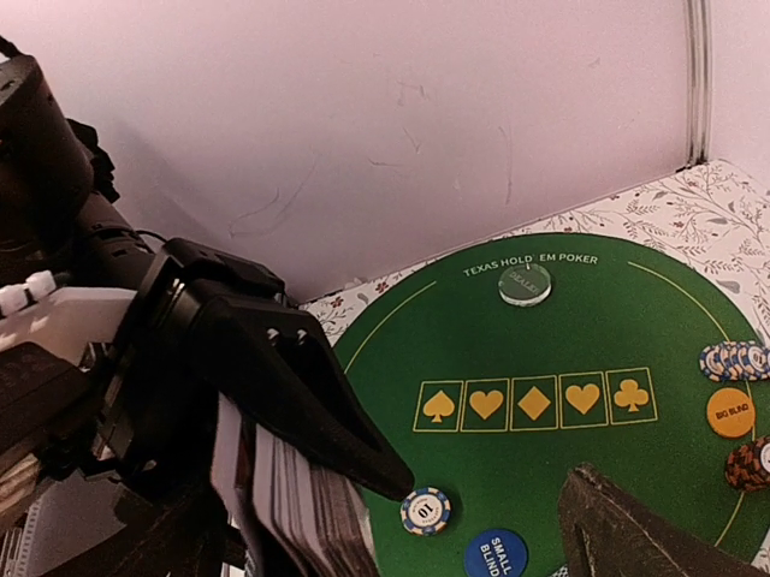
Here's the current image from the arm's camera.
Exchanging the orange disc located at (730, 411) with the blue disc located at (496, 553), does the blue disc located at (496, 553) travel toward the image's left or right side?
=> Right
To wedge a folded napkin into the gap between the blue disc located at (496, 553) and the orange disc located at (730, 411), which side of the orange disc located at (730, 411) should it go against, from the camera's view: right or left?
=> Left
